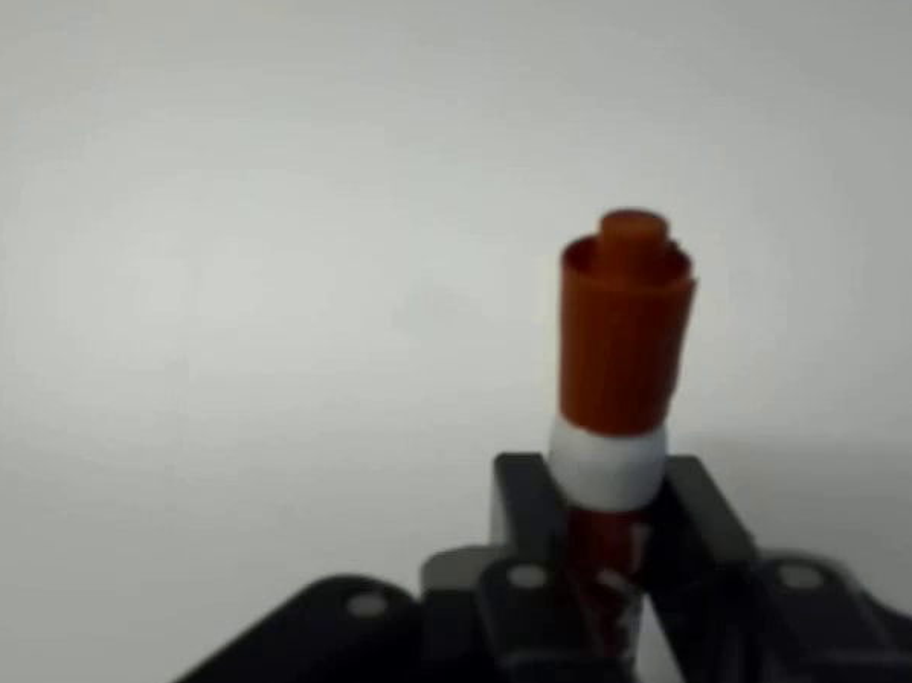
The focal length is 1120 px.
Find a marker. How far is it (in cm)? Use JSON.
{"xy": [624, 266], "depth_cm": 13.2}
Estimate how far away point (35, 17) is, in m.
0.288
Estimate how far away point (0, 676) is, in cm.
26.4
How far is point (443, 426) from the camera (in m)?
0.237
